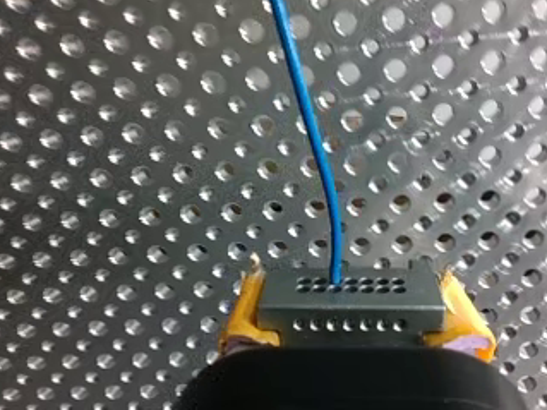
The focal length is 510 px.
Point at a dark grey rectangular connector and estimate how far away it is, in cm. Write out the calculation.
Location: (378, 311)
Edges: (259, 308), (442, 303)
Size in the image = sqrt((442 - 259)**2 + (308 - 303)**2) = 183 px
Real size ~ 4.0 cm
Distance = focal length * real size / size in the image = 510 * 4.0 / 183 = 11.1 cm
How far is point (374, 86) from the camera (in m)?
0.224
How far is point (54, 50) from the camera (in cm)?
22.8
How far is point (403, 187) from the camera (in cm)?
23.7
